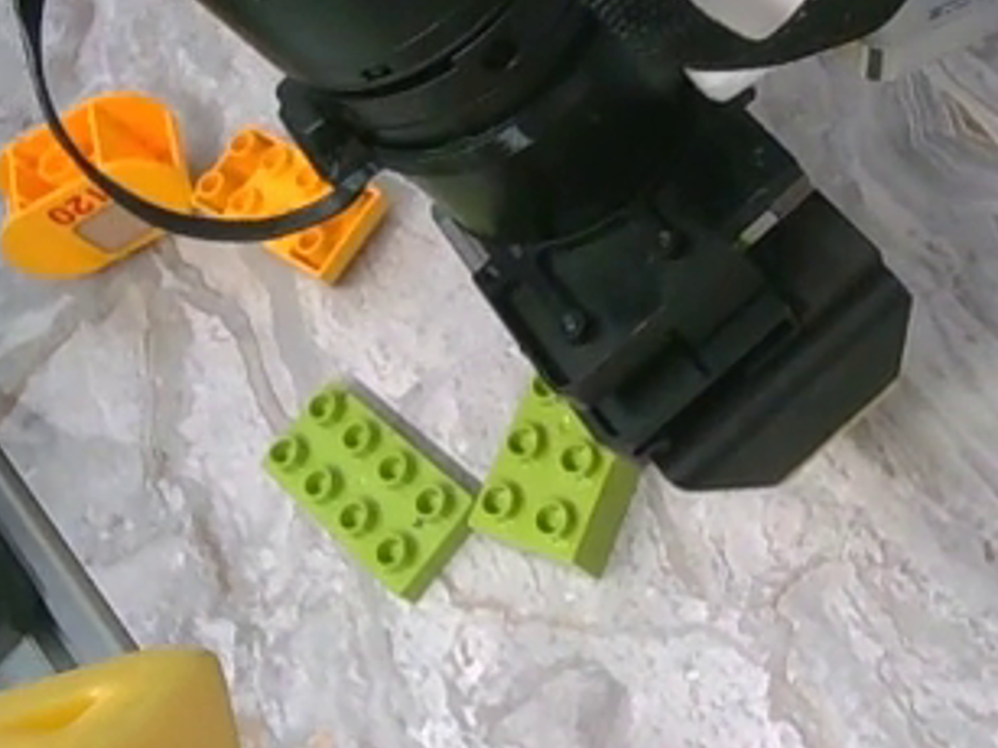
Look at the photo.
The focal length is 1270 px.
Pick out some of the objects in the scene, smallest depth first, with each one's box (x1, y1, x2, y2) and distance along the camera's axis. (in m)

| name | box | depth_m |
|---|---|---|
| green toy brick | [267, 387, 475, 602] | 0.345 |
| orange toy brick | [195, 127, 387, 283] | 0.400 |

